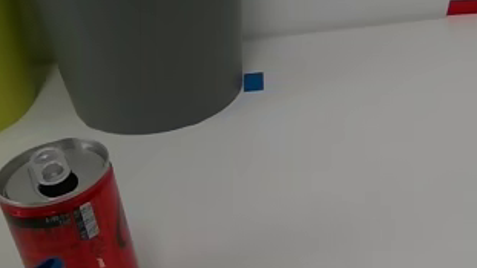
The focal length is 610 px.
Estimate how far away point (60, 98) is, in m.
0.577
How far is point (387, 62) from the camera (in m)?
0.589
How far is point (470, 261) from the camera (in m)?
0.349
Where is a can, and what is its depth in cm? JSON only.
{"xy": [72, 201], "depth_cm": 26.4}
